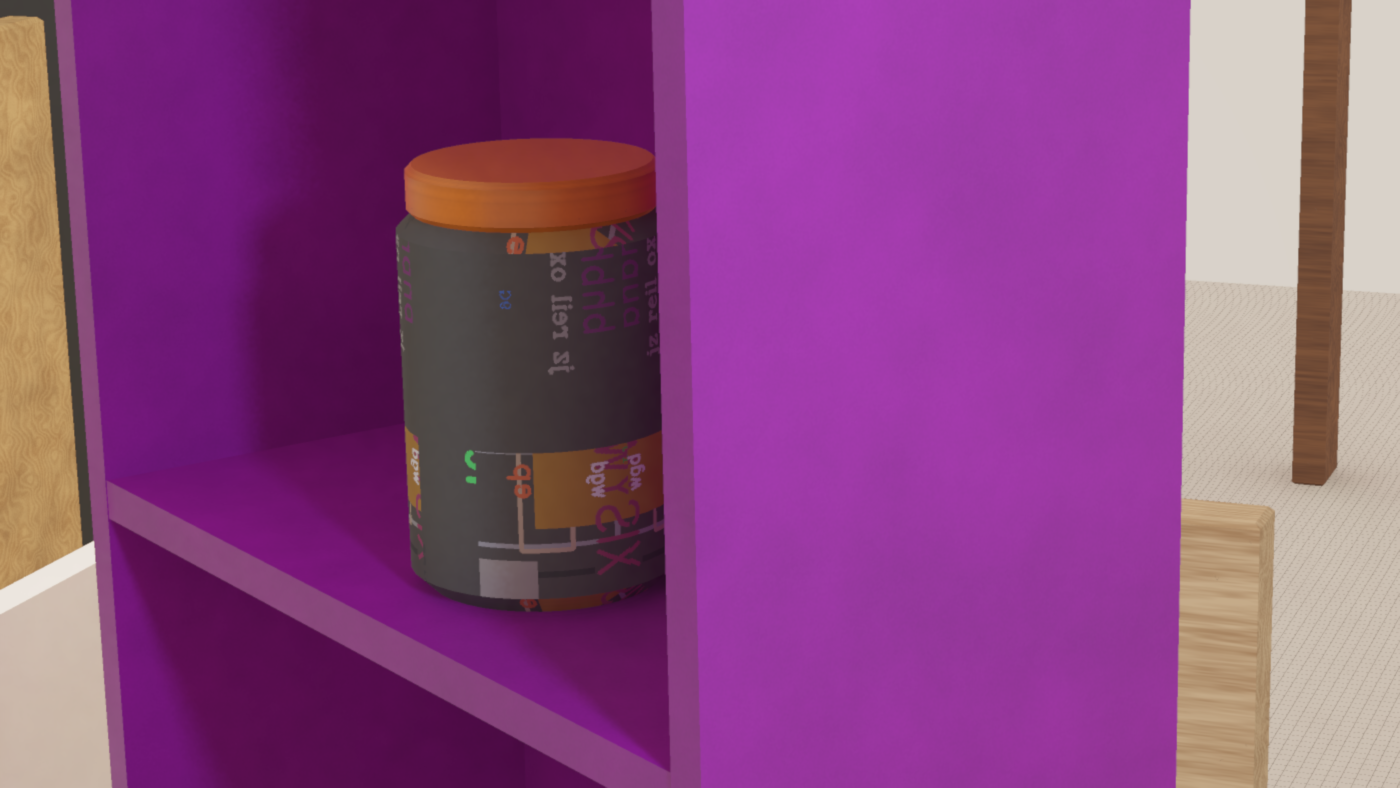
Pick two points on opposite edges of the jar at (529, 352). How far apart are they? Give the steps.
True span ≈ 14.6 cm
Edges: (524, 139), (536, 611)
Span in the image = √((536 - 524)² + (611 - 139)²) = 472 px
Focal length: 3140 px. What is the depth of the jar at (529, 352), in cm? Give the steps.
Distance = focal length · true span / span in the image = 3140 · 14.6 / 472 = 97.1 cm
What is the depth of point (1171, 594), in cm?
89.1
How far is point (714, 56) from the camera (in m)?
0.763
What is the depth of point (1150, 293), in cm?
86.3
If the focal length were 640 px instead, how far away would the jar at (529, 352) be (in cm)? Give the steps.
Distance = focal length · true span / span in the image = 640 · 14.6 / 472 = 19.8 cm
